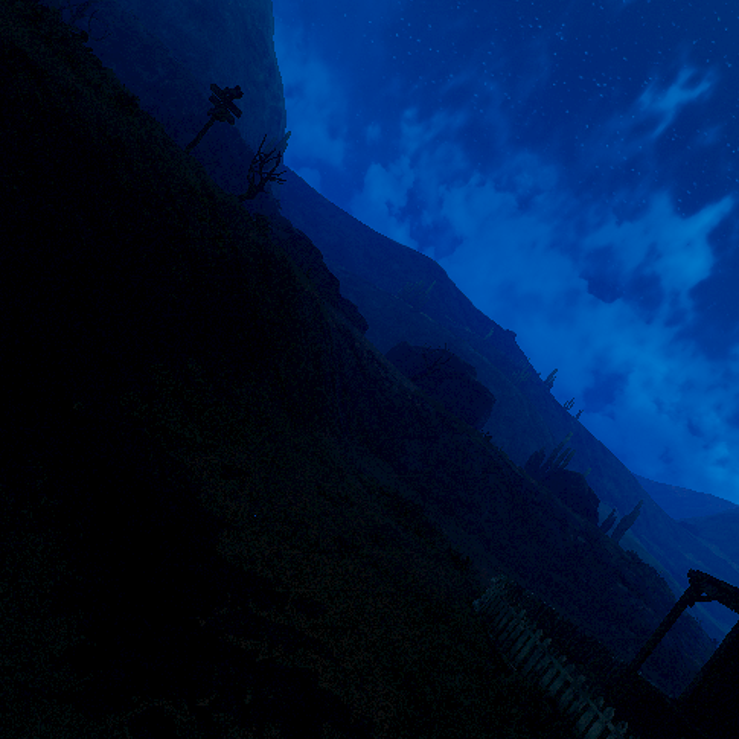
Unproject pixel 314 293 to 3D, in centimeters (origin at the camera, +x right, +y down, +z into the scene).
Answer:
(-235, -323, 2126)

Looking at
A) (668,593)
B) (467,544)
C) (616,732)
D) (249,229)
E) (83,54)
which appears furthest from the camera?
(668,593)

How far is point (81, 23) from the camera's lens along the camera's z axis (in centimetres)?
3345

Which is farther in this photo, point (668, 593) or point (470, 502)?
point (668, 593)

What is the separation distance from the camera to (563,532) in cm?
2971

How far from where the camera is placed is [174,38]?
1766 inches

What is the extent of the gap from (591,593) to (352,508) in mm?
20973

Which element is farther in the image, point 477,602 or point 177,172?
point 177,172

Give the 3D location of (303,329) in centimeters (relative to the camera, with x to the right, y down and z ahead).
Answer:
(-231, -136, 1739)

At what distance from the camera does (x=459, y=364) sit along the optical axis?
4412 centimetres

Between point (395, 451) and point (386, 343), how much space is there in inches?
1494

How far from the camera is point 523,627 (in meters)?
9.49

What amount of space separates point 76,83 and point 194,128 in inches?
1100

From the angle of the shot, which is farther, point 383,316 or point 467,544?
point 383,316

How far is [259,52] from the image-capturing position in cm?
5807

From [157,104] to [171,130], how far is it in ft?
5.80

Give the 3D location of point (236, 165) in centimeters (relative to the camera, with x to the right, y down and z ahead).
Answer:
(-1030, -1579, 3917)

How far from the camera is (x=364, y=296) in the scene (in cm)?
7133

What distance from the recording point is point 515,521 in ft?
93.2

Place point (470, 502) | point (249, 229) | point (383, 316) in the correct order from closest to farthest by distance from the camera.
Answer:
point (249, 229), point (470, 502), point (383, 316)

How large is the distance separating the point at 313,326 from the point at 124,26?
1240 inches

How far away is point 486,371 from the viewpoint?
65.4m

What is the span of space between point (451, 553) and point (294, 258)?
22.1 meters
